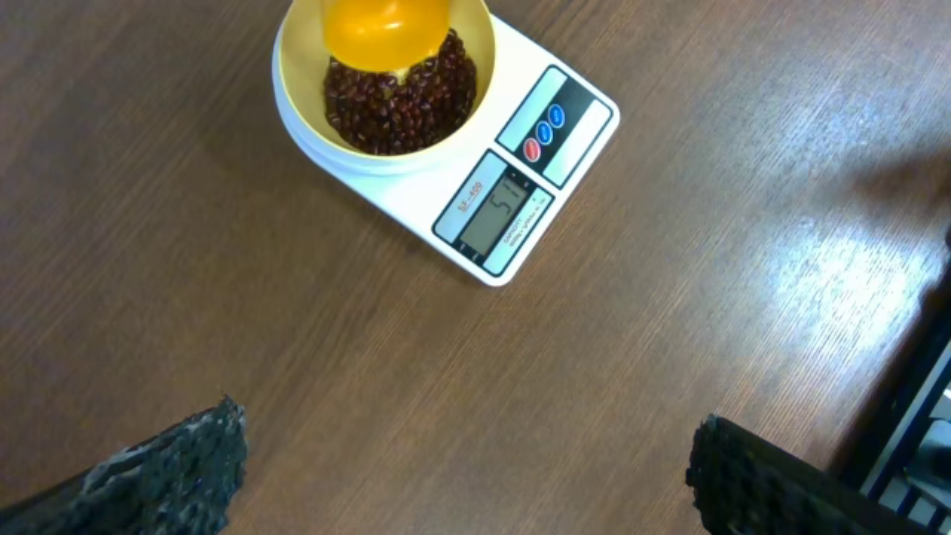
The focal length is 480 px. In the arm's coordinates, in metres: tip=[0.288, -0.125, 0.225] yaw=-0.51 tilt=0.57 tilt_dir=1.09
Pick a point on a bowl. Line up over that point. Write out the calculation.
Bowl: pixel (302, 54)
Where the gripper would land: (481, 357)
Error right in the image ≈ -0.105 m
Error up in the image ≈ 0.178 m
Image right, in the arm's axes = (cos(yaw), sin(yaw)) = (cos(-0.51), sin(-0.51)) = (0.873, -0.488)
Image up, in the arm's axes = (-sin(yaw), cos(yaw)) = (0.488, 0.873)
Move = error right · image right + error up · image up = -0.105 · (0.873, -0.488) + 0.178 · (0.488, 0.873) = (-0.005, 0.207) m
New position = tip + move = (0.288, -0.125) + (-0.005, 0.207) = (0.283, 0.082) m
Length of the move = √((-0.005)² + 0.207²) = 0.207 m
Lined up to begin with (within 0.02 m)? 0.207 ≥ 0.02, so no
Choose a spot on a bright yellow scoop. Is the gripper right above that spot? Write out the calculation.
Bright yellow scoop: pixel (384, 34)
Where the gripper would land: (481, 357)
Error right in the image ≈ -0.044 m
Error up in the image ≈ 0.152 m
Image right, in the arm's axes = (cos(yaw), sin(yaw)) = (cos(-0.51), sin(-0.51)) = (0.873, -0.488)
Image up, in the arm's axes = (-sin(yaw), cos(yaw)) = (0.488, 0.873)
Move = error right · image right + error up · image up = -0.044 · (0.873, -0.488) + 0.152 · (0.488, 0.873) = (0.036, 0.154) m
New position = tip + move = (0.288, -0.125) + (0.036, 0.154) = (0.324, 0.029) m
Length of the move = √(0.036² + 0.154²) = 0.158 m
Lined up (within 0.02 m)? 0.158 ≥ 0.02, so no
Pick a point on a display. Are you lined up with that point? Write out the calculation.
Display: pixel (497, 213)
Where the gripper would land: (481, 357)
Error right in the image ≈ 0.010 m
Error up in the image ≈ 0.095 m
Image right, in the arm's axes = (cos(yaw), sin(yaw)) = (cos(-0.51), sin(-0.51)) = (0.873, -0.488)
Image up, in the arm's axes = (-sin(yaw), cos(yaw)) = (0.488, 0.873)
Move = error right · image right + error up · image up = 0.010 · (0.873, -0.488) + 0.095 · (0.488, 0.873) = (0.055, 0.078) m
New position = tip + move = (0.288, -0.125) + (0.055, 0.078) = (0.343, -0.047) m
Length of the move = √(0.055² + 0.078²) = 0.095 m
Lined up (within 0.02 m)? 0.095 ≥ 0.02, so no
